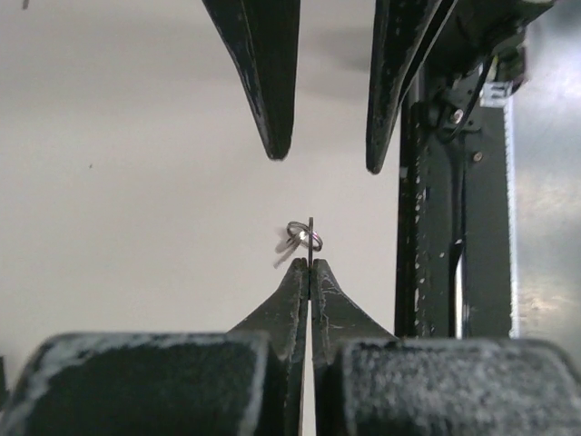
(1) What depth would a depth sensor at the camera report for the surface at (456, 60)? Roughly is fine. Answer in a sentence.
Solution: Along the camera's viewing axis, the surface at (456, 60) is 44 cm out.
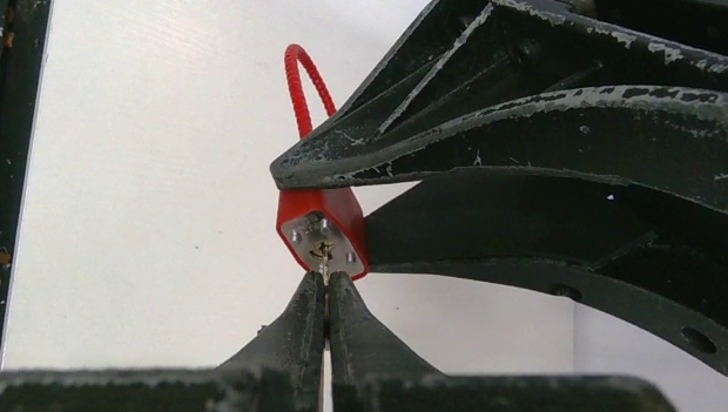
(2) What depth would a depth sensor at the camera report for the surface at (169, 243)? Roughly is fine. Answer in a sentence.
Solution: Along the camera's viewing axis, the surface at (169, 243) is 36 cm out.
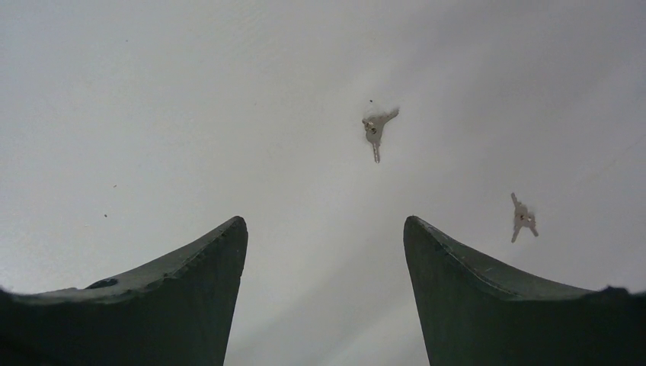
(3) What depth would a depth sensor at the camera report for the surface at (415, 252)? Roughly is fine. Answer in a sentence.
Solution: Along the camera's viewing axis, the surface at (415, 252) is 13 cm out.
